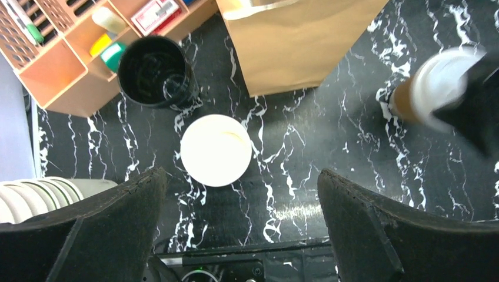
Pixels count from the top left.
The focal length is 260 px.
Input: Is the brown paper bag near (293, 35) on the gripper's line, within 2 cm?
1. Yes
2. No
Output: 2. No
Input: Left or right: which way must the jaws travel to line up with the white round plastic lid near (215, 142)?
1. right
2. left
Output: 2. left
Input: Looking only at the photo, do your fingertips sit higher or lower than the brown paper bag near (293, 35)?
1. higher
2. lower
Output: 2. lower
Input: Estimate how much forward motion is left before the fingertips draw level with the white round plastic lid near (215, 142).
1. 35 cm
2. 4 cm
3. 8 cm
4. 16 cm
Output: 4. 16 cm
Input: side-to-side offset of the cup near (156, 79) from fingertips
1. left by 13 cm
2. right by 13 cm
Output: 1. left by 13 cm
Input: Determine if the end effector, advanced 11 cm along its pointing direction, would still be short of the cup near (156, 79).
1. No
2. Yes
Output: 2. Yes
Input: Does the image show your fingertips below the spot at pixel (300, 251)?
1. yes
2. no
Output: 2. no
